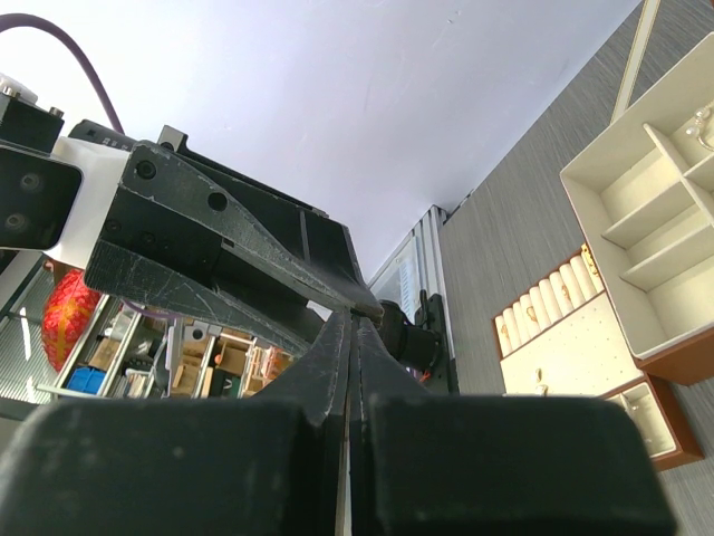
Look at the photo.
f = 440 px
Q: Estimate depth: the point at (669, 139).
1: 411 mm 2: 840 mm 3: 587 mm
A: 1
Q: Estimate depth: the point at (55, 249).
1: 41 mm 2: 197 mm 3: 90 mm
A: 2
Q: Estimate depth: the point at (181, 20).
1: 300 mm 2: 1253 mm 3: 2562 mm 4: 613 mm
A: 4
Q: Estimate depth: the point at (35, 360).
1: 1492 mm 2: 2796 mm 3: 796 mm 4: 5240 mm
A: 2
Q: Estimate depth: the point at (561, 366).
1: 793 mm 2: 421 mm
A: 2
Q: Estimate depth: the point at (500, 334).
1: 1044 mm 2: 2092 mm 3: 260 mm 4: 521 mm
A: 4
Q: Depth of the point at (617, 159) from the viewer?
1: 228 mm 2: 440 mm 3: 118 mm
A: 2
